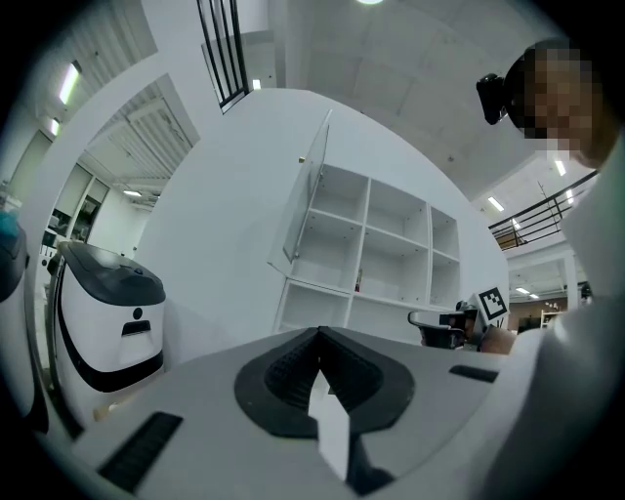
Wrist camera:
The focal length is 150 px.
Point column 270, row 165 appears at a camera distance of 1.000 metres.
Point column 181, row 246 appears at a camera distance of 0.797 metres.
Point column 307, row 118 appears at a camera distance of 1.212 metres.
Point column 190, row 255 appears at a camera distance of 0.790 metres.
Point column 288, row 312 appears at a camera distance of 0.763 metres.
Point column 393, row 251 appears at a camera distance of 0.841 metres.
